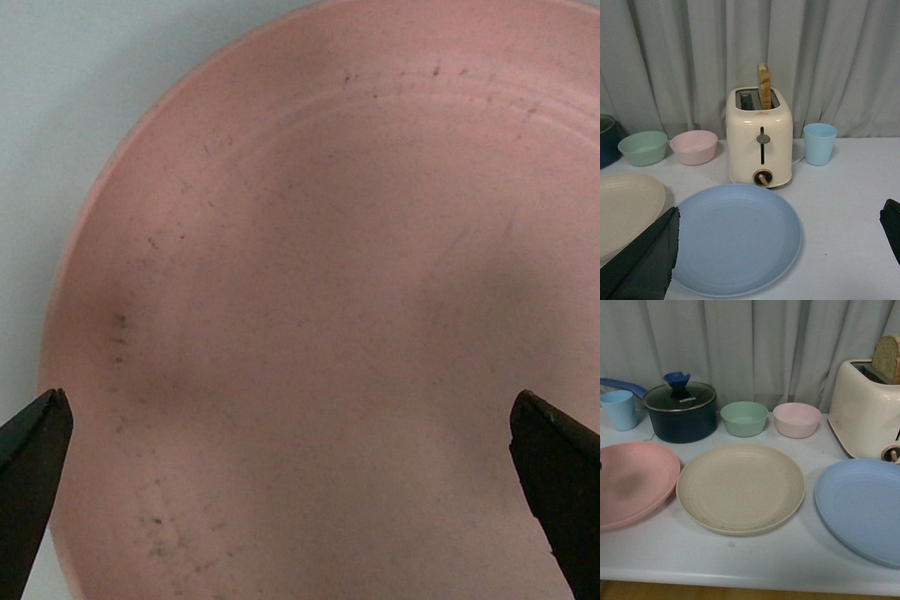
The left/right gap between the gripper fingers and the pink plate at <366, 301> measures 0.032 m to the right.
The approach depth from the fingertips to the pink plate at <366, 301> is about 0.060 m.
